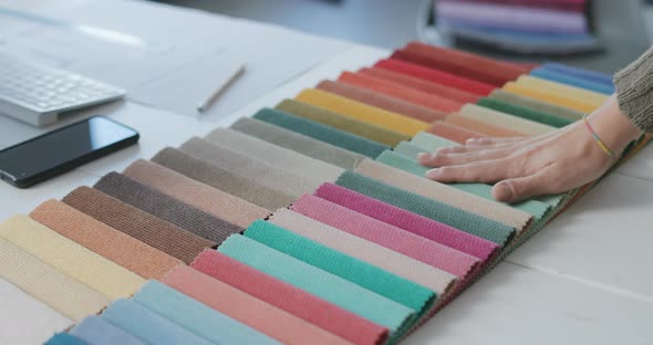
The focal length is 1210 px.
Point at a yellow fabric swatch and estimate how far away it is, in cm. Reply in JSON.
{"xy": [362, 112], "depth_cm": 129.1}
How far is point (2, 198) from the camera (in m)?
1.130
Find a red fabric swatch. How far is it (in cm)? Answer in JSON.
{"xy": [400, 92], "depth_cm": 134.4}
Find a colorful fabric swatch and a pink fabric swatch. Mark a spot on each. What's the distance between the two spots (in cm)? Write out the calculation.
Colorful fabric swatch: at (318, 282), depth: about 97.8 cm
Pink fabric swatch: at (407, 221), depth: about 106.6 cm
Offset in the image plane: about 9.0 cm
Depth offset = 106.6 - 97.8 = 8.8 cm
Distance = sqrt(offset in the image plane^2 + depth offset^2) = sqrt(9.0^2 + 8.8^2) = 12.6 cm
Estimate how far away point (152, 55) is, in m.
1.504
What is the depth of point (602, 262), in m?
1.059
